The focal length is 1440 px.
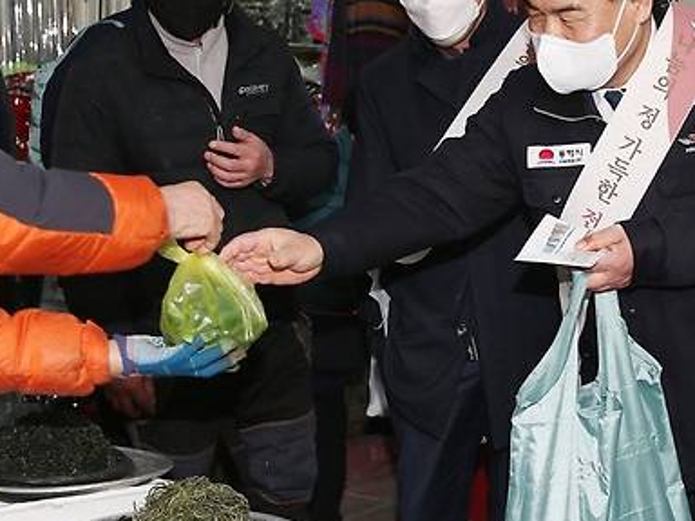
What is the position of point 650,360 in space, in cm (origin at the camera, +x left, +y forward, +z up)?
(-55, 265, -18)

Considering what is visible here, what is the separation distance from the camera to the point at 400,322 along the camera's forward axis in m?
3.69

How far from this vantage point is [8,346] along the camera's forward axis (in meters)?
2.36

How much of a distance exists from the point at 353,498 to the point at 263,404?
7.56 ft

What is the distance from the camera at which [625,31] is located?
2.79 m

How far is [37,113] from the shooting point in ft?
13.2

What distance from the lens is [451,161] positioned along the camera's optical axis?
10.2 ft

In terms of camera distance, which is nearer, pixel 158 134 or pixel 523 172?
pixel 523 172

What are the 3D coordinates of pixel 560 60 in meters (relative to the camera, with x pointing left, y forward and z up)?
(-0.41, 2.78, 0.38)

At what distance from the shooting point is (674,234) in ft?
8.60

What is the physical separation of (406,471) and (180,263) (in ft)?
4.40

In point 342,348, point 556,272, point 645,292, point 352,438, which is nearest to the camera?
point 645,292

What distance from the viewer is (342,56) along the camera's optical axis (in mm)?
4886

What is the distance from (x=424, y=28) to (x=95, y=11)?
3451 mm

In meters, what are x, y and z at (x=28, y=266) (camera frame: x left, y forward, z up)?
(0.47, 2.10, -0.01)

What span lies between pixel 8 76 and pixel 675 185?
3392mm

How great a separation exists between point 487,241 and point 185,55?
0.96 m

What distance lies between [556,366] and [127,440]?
5.51 feet

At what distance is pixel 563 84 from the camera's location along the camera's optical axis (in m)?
2.81

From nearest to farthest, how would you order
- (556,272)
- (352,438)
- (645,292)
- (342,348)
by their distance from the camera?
1. (645,292)
2. (556,272)
3. (342,348)
4. (352,438)

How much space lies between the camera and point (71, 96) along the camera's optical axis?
3.73 metres

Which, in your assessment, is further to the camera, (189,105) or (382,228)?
(189,105)

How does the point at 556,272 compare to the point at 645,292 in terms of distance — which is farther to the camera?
the point at 556,272
